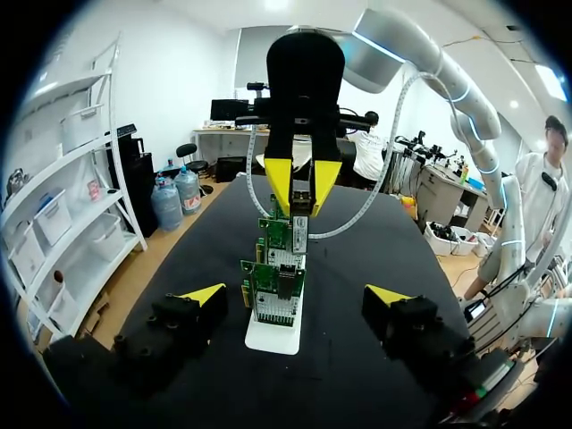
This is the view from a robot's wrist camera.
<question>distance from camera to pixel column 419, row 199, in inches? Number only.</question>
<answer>72.8</answer>
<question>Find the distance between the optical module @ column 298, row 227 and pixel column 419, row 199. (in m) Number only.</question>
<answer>2.258</answer>
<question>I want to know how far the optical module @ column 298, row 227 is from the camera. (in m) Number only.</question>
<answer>0.143</answer>
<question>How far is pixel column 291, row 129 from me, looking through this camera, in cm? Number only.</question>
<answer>15.7</answer>
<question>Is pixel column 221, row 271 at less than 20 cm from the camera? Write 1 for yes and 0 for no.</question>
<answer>0</answer>
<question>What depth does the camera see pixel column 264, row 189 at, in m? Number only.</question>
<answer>0.656</answer>
